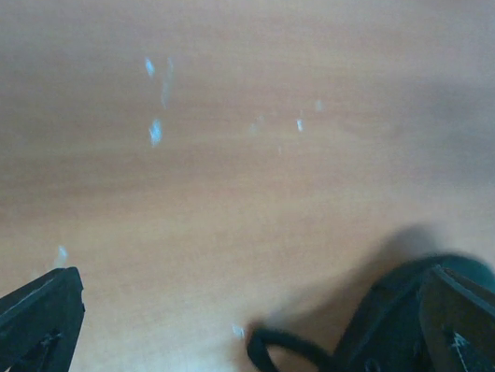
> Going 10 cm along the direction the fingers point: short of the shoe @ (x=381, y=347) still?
no
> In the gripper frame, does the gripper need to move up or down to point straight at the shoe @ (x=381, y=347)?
down
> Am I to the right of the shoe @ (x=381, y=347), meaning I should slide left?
no
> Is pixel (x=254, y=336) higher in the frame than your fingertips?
no
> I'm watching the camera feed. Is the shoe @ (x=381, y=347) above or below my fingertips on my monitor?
below
